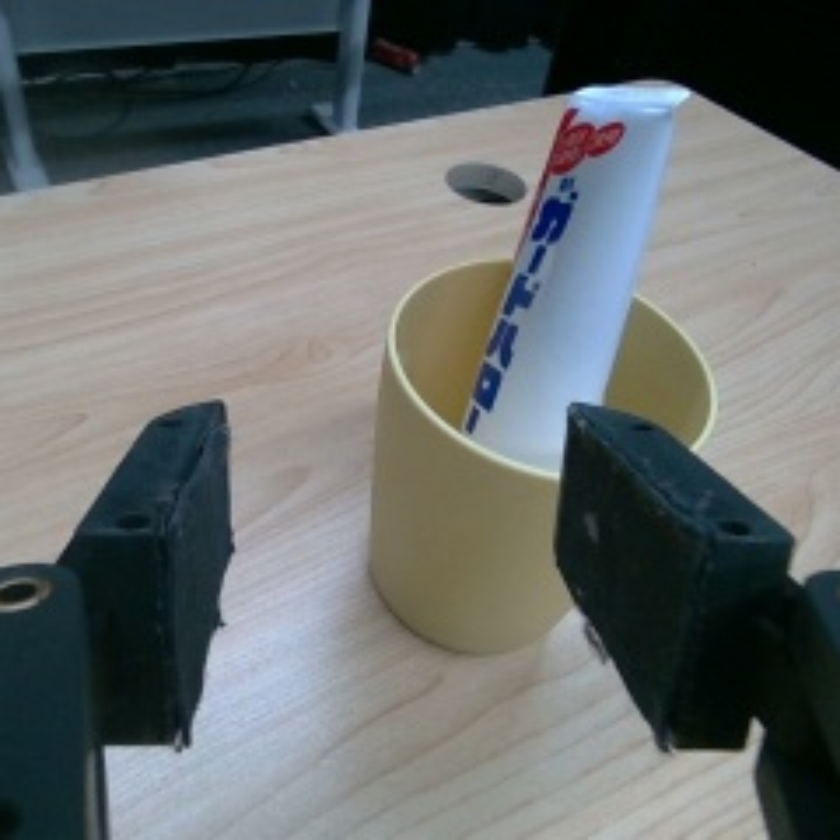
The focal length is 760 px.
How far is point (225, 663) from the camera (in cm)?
23.8
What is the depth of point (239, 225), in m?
0.405
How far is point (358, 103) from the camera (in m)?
1.784
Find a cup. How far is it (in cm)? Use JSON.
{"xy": [463, 568], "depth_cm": 20.9}
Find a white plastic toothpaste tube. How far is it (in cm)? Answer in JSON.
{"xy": [575, 267], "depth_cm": 18.7}
